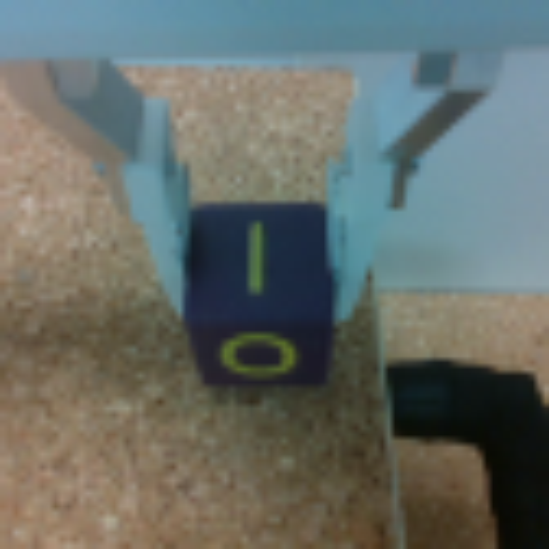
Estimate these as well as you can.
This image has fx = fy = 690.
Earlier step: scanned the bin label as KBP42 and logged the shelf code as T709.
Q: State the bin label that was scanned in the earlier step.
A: KBP42
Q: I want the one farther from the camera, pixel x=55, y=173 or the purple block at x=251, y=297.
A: pixel x=55, y=173
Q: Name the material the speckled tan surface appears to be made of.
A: Cork or particle board
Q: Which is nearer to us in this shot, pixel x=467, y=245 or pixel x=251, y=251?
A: pixel x=251, y=251
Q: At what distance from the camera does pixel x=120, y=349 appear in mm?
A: 205 millimetres
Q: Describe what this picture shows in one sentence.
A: A gripper's two jaws are on either side of a dark purple cube with yellow-green markings, above a speckled tan surface, with a black curved object at the lower right.
